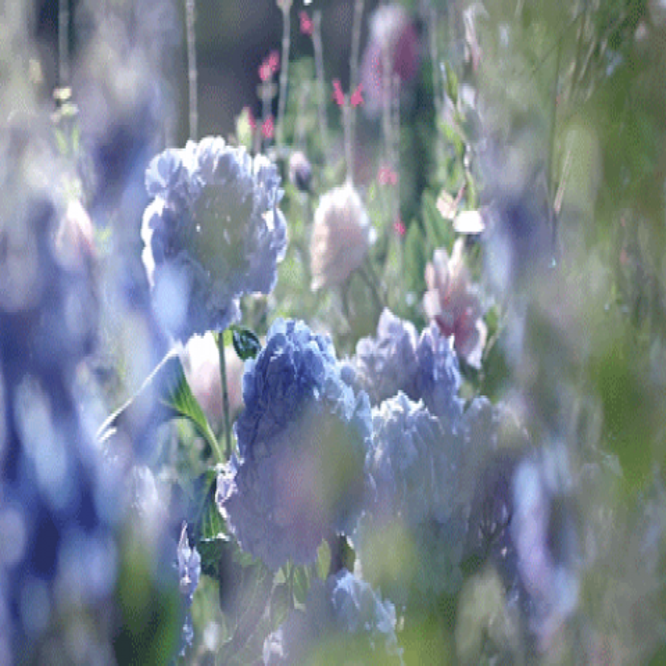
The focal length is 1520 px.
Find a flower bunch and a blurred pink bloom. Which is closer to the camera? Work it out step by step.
Flower bunch: at (294, 448), depth ≈ 105.6 cm
Blurred pink bloom: at (455, 304), depth ≈ 152.9 cm
Depths: 105.6 < 152.9
Closer to the camera: flower bunch
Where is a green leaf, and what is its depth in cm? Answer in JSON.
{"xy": [163, 404], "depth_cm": 117.1}
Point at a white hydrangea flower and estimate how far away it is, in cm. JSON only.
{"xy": [210, 233], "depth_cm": 123.4}
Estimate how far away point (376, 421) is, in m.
1.099
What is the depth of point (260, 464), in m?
1.064
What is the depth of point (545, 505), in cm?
102.0
